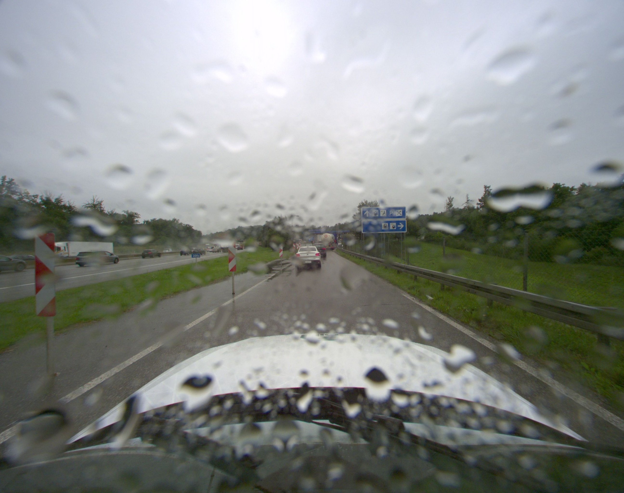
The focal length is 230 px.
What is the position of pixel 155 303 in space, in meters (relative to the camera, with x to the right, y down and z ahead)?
(-4.66, 1.68, 6.77)

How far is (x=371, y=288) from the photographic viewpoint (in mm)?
7951

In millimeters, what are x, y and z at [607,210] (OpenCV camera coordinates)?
(71916, -8322, 57697)

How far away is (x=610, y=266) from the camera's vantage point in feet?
109

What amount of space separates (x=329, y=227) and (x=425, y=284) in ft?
124

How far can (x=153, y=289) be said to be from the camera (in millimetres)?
8944

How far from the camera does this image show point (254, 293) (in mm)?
7829

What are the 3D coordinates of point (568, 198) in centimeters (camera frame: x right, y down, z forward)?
(7066, -1274, 6529)

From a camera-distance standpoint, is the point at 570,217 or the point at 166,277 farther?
the point at 570,217

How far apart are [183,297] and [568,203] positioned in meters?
96.6

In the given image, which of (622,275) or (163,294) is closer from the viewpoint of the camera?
(163,294)

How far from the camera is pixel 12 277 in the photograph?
270 centimetres

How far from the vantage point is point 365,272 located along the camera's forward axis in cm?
1269

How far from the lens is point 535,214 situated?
214ft

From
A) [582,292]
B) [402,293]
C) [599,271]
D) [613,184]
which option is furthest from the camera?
[613,184]

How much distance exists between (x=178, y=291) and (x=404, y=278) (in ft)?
28.5

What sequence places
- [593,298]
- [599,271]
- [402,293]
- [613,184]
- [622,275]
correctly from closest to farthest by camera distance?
[402,293], [593,298], [622,275], [599,271], [613,184]

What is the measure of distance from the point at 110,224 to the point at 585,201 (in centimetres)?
9526

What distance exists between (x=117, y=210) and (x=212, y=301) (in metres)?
4.73

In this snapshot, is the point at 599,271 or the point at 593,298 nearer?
the point at 593,298

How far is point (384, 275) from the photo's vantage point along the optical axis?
11.1 m

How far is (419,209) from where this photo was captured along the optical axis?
22.7 metres

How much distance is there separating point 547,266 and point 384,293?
51469mm
